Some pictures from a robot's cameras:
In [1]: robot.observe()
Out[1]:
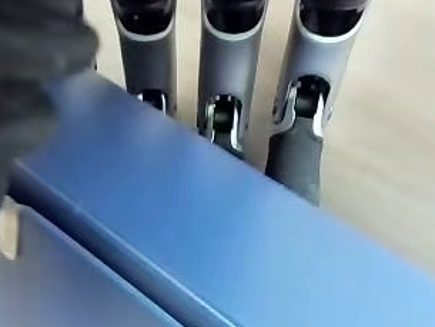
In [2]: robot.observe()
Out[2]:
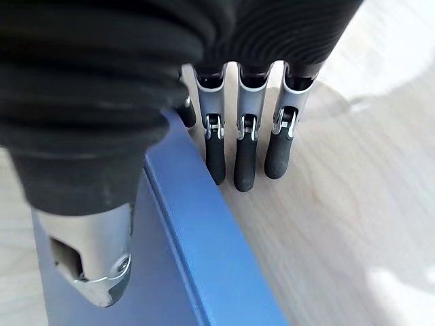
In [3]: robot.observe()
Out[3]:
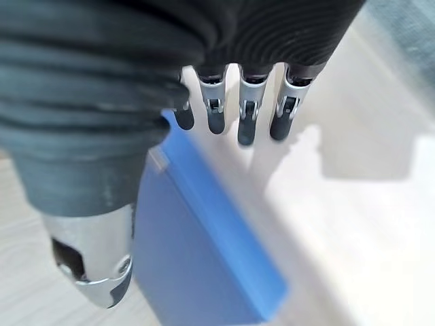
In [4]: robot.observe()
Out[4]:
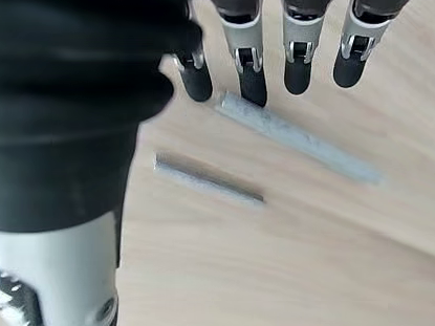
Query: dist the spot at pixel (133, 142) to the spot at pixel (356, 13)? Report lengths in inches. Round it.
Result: 4
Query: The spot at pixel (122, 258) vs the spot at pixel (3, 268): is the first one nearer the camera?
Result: no
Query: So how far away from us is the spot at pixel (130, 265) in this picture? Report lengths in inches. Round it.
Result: 11
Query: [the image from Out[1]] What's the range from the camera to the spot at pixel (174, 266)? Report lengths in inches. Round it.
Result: 3
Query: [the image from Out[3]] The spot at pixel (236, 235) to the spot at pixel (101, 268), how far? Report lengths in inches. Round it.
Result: 4
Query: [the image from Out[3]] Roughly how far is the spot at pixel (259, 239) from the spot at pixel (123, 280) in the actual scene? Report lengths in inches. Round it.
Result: 4
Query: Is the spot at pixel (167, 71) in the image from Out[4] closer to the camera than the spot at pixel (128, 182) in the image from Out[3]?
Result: no
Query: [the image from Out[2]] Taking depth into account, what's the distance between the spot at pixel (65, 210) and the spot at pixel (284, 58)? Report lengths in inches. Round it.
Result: 4
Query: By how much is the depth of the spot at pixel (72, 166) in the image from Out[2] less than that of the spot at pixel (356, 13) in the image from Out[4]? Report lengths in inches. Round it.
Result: 3
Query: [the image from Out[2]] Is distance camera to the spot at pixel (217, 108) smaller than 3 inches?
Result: no
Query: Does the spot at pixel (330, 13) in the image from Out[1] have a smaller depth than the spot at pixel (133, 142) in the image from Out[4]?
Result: no
